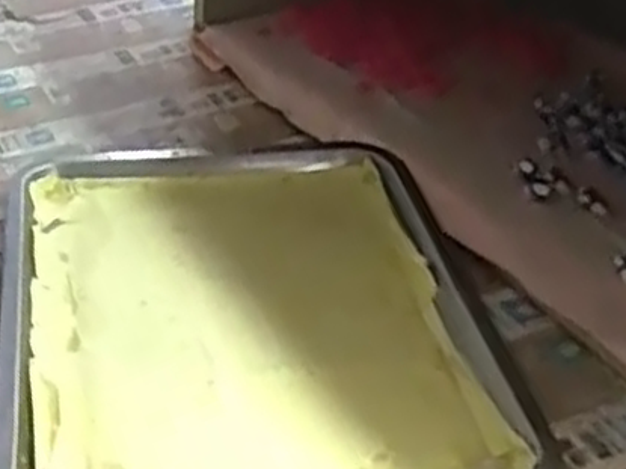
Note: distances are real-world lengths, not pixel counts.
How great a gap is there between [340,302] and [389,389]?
0.233 feet

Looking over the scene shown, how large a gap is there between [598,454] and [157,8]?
2.021 feet

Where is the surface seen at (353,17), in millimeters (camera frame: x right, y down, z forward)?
(34, -187, 889)

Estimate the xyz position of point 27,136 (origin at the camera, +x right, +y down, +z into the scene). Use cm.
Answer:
(-21.7, -7.5, 75.5)

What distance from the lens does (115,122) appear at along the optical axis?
785mm

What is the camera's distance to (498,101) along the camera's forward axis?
0.86 metres

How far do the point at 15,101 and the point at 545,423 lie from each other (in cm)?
48.8

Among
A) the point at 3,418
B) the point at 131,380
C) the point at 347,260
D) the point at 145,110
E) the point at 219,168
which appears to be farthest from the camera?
the point at 145,110

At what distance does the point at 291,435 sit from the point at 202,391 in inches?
2.23

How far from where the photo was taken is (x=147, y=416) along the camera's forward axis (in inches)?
20.51

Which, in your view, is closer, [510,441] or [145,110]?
[510,441]

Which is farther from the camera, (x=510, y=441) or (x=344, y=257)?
(x=344, y=257)

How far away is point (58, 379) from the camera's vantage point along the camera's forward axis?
20.75 inches

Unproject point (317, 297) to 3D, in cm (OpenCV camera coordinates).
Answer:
(0.2, 3.7, 61.7)

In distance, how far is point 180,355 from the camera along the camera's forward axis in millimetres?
564

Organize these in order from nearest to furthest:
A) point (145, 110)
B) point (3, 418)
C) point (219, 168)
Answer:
point (3, 418) < point (219, 168) < point (145, 110)

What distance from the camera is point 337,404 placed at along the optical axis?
0.54 meters

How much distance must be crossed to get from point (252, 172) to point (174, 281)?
0.392 feet

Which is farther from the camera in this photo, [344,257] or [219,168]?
[219,168]

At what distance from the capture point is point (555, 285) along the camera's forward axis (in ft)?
2.29

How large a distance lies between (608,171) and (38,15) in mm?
550

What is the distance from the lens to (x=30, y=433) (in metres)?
0.48

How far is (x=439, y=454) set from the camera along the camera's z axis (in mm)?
520
